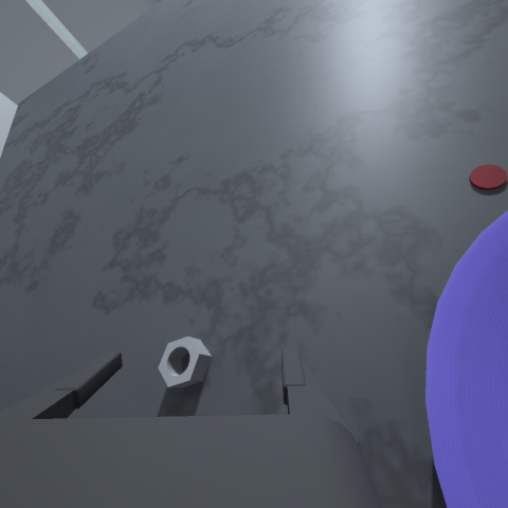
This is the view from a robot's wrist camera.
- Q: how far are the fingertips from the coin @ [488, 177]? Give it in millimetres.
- 187 millimetres
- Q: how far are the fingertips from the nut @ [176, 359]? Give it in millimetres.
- 65 millimetres
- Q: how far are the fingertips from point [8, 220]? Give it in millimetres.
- 419 millimetres
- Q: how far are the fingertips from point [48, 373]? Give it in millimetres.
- 184 millimetres
